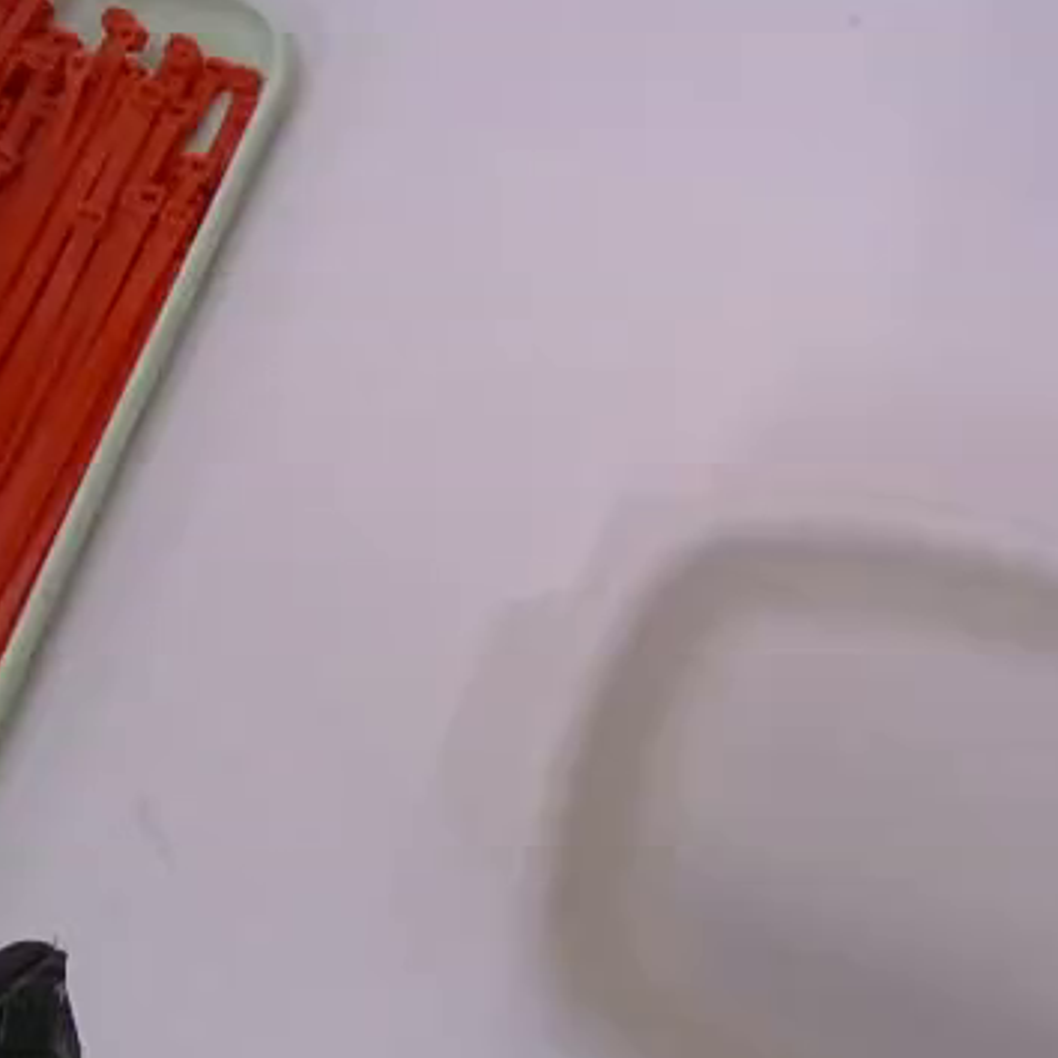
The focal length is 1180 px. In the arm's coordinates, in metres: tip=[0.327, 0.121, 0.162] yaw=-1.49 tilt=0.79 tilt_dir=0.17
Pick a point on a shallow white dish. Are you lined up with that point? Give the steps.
Shallow white dish: pixel (987, 799)
Where the gripper would land if lowered vertically: (717, 988)
Error right in the picture ≈ 0.067 m
Error up in the picture ≈ 0.043 m
Picture right, in the arm's axes = (cos(yaw), sin(yaw)) = (cos(-1.49), sin(-1.49)) = (0.081, -0.997)
Picture up, in the arm's axes = (-sin(yaw), cos(yaw)) = (0.997, 0.081)
Move = error right · picture right + error up · picture up = 0.067 · (0.081, -0.997) + 0.043 · (0.997, 0.081) = (0.048, -0.063) m
New position = tip + move = (0.327, 0.121) + (0.048, -0.063) = (0.375, 0.058) m
Length of the move = √(0.048² + (-0.063)²) = 0.079 m
Lined up (within 0.02 m)? 0.079 ≥ 0.02, so no
